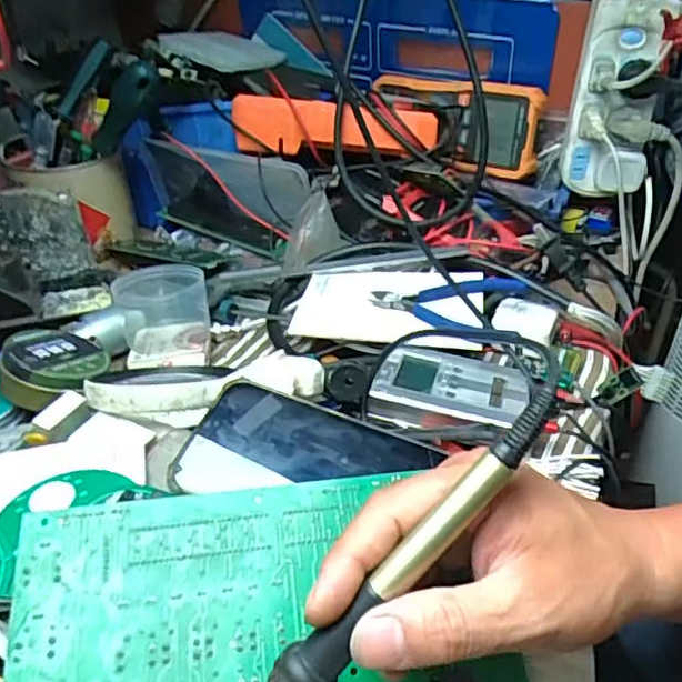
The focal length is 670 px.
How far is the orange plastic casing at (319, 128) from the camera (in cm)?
57.6
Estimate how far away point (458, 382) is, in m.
0.448
